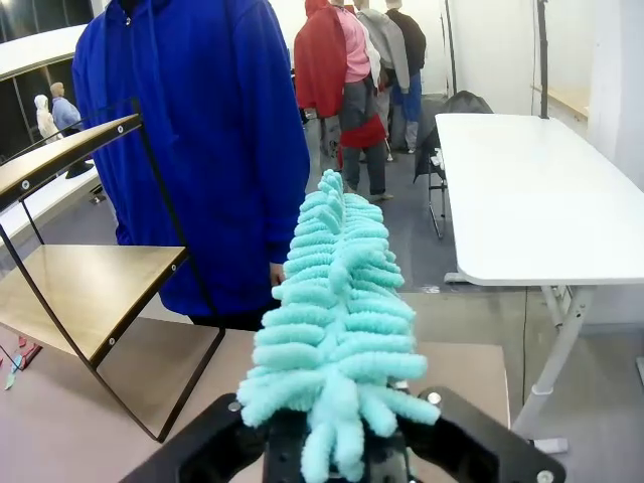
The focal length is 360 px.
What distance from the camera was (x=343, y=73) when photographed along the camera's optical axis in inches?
80.58

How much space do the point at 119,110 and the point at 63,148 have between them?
0.338m

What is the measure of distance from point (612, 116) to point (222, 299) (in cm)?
143.3

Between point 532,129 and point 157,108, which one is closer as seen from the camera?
point 157,108

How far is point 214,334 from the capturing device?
537mm

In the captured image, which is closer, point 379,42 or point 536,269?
point 536,269

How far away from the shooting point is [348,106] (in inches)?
85.57

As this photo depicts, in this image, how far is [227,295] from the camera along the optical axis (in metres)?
0.751

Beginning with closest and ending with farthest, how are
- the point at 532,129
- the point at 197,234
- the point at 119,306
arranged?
the point at 119,306
the point at 197,234
the point at 532,129

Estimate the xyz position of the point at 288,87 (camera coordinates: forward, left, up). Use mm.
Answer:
(571, 59, 279)

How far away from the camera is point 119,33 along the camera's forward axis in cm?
50.4

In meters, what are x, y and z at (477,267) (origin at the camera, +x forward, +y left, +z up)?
(0.566, -0.258, -0.027)

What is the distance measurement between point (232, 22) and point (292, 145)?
23.9 centimetres

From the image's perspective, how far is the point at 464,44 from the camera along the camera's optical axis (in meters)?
2.940

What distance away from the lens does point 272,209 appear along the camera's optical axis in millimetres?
673

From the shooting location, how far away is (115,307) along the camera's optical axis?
357mm

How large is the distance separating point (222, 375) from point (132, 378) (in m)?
0.153

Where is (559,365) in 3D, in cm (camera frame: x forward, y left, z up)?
(71.5, -57.5, -27.8)

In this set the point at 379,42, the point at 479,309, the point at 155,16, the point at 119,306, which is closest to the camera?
the point at 119,306

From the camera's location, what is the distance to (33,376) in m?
0.483

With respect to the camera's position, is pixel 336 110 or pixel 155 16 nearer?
pixel 155 16

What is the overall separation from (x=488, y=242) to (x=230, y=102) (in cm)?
51.9

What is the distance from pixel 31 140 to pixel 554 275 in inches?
307.66
